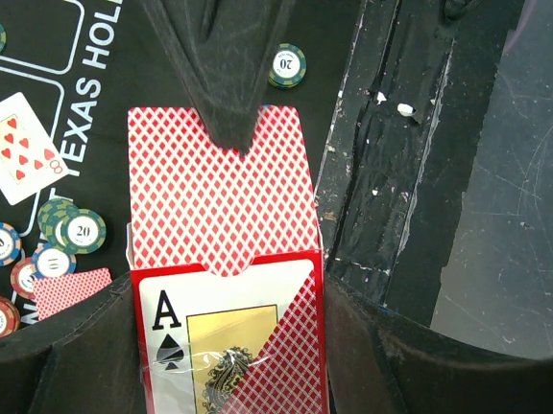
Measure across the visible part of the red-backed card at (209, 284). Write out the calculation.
True size ≈ 6.4 cm
Endpoints: (133, 288), (321, 279)
Size in pixels = √((321 − 133)² + (288 − 279)²) = 188 px
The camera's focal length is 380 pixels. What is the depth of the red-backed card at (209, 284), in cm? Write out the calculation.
Depth = focal length × true size ÷ size in pixels = 380 × 6.4 ÷ 188 = 12.9 cm
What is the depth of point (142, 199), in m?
0.126
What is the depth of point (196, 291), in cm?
12.3
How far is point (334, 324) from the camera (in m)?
0.124
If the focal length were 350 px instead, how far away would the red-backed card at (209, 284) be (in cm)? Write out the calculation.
Depth = focal length × true size ÷ size in pixels = 350 × 6.4 ÷ 188 = 11.9 cm
